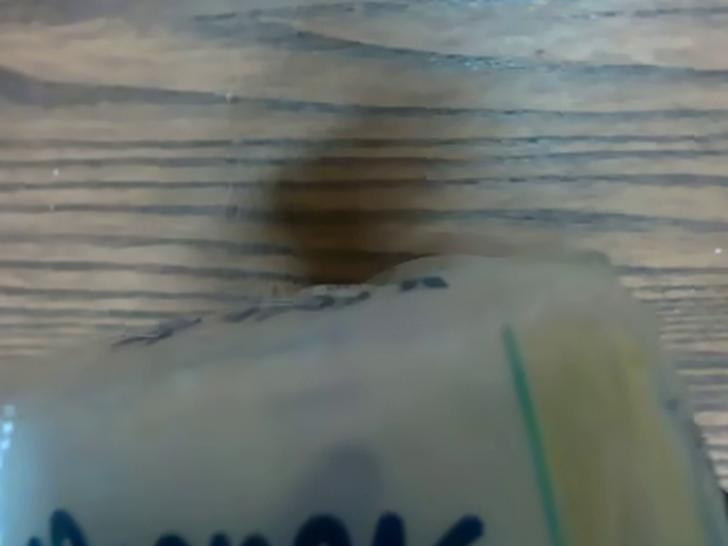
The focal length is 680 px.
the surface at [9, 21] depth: 13.9 cm
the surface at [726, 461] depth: 15.1 cm
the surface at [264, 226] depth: 14.5 cm
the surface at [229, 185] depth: 14.4 cm
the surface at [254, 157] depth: 14.2 cm
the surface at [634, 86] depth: 13.5 cm
